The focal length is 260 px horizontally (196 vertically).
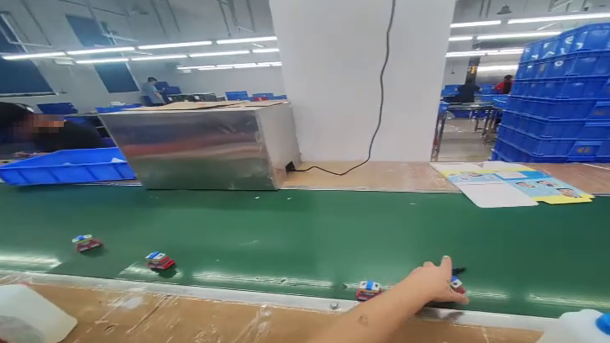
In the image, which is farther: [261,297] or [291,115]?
[291,115]

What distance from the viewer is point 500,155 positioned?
1.584m

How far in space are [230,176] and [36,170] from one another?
114.8 cm

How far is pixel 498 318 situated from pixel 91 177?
177.7cm

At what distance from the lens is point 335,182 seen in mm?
1105

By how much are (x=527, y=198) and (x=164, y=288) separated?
113.5 centimetres

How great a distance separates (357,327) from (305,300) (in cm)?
25.6

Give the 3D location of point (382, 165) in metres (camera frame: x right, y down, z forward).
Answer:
(0.379, -0.039, 1.247)

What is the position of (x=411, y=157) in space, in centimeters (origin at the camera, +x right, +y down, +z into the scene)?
(51.3, -8.7, 123.0)

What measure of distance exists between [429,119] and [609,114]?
0.802m

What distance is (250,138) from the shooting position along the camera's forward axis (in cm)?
103.0

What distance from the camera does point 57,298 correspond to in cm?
61.8

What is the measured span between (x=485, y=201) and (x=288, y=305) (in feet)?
2.533

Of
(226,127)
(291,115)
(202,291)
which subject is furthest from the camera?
(291,115)

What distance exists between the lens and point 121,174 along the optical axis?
4.649ft

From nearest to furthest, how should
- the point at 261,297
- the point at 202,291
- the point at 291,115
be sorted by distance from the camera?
the point at 261,297
the point at 202,291
the point at 291,115

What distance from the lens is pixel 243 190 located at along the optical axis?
1151 mm

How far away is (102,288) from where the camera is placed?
63.0 centimetres

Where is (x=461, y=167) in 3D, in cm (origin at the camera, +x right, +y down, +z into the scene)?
(71.1, -2.8, 112.2)

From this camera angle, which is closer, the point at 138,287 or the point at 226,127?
the point at 138,287

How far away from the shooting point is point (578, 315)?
24.6 cm

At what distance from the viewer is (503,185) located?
2.982ft
